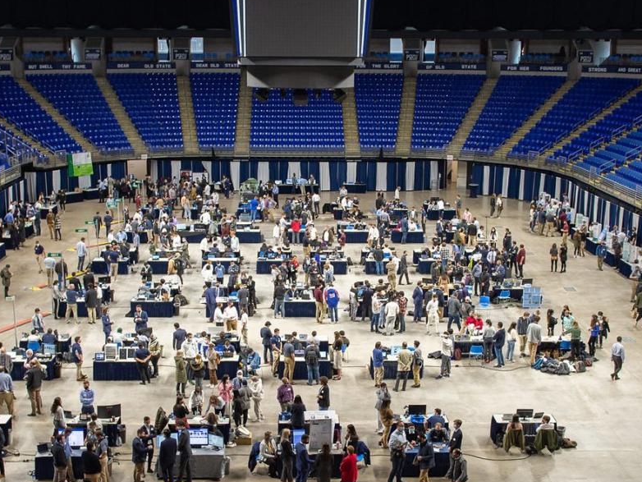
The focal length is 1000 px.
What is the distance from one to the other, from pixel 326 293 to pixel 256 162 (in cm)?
2490

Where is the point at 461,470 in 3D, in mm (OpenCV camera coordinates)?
(2585, 4208, 18443)

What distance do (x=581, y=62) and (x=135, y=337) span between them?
37.4 metres

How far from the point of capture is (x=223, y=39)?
199ft

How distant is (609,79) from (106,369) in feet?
122

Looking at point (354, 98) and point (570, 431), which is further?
point (354, 98)

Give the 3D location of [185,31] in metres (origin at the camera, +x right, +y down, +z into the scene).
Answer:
(-5.83, -8.98, 42.84)

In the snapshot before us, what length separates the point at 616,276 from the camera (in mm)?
36030

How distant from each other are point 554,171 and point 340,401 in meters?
27.6

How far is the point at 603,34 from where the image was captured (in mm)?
44764

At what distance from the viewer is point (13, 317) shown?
30007 millimetres

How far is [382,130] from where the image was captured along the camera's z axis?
182 feet

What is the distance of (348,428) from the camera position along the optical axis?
19742 millimetres

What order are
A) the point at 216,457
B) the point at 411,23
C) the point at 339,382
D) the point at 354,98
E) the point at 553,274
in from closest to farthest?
the point at 216,457
the point at 339,382
the point at 553,274
the point at 411,23
the point at 354,98

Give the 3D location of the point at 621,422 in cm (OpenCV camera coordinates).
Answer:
(680, 410, 2279)

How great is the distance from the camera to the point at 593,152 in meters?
46.6

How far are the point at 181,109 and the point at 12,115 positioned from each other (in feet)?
32.8

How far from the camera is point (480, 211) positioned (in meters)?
48.3

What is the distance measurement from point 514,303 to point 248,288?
339 inches

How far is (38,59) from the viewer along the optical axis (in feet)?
185

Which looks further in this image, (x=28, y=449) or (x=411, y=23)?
(x=411, y=23)

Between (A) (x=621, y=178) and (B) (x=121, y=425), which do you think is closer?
(B) (x=121, y=425)

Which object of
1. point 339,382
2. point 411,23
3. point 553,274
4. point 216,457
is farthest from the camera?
point 411,23
